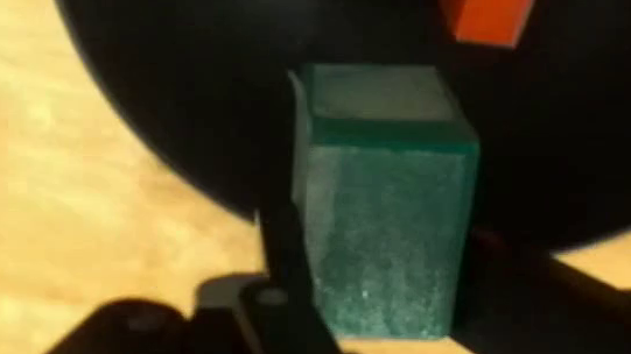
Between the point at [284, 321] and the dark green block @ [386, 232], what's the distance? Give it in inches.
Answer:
The straight-line distance between the point at [284, 321] and the dark green block @ [386, 232] is 1.6 in.
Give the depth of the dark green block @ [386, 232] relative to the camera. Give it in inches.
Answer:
The distance between the lens and the dark green block @ [386, 232] is 6.0 in.
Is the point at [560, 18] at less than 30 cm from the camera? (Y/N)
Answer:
Y.
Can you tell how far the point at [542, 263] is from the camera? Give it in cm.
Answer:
Seen from the camera, the point at [542, 263] lies at a depth of 14.2 cm.
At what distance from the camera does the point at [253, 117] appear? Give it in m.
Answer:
Looking through the camera, the point at [253, 117] is about 0.222 m away.
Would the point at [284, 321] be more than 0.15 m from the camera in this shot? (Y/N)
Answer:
N.
